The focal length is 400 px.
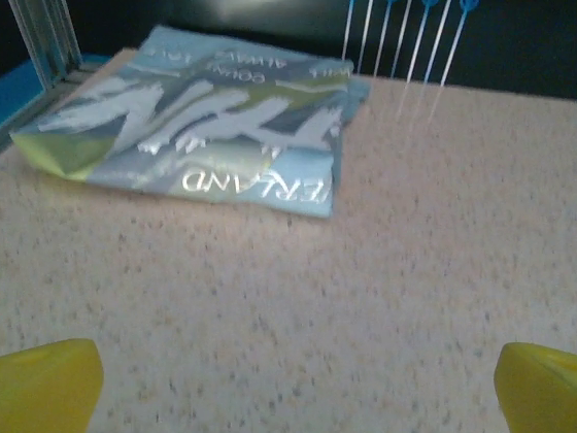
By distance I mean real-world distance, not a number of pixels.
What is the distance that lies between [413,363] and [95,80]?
377mm

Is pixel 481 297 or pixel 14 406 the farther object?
pixel 481 297

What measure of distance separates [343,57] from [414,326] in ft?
1.035

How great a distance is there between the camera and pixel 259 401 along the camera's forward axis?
177 millimetres

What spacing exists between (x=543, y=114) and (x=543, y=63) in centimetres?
5.6

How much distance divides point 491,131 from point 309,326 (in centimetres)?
27.3

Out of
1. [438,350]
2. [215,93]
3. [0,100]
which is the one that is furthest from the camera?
[0,100]

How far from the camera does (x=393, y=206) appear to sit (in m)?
0.279

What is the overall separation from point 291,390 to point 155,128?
192mm

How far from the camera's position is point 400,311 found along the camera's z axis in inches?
8.49

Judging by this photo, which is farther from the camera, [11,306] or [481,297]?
[481,297]

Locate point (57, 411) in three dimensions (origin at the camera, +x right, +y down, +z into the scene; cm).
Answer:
(-4.6, 3.9, 7.9)

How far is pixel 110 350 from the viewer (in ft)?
0.625

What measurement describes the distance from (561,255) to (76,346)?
0.277 m

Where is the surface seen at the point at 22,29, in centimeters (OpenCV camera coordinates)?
(-27.6, -19.4, 41.2)

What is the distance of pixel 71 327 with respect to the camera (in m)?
0.198

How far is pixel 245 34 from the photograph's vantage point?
1.397 ft

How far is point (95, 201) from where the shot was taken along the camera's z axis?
0.873 feet

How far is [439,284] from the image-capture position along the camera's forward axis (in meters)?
0.231

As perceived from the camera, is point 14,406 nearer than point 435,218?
Yes

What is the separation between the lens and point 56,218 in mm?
253

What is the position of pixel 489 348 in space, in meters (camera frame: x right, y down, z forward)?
(0.103, 0.067, 0.202)

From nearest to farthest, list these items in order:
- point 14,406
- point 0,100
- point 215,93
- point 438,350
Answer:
point 14,406
point 438,350
point 215,93
point 0,100
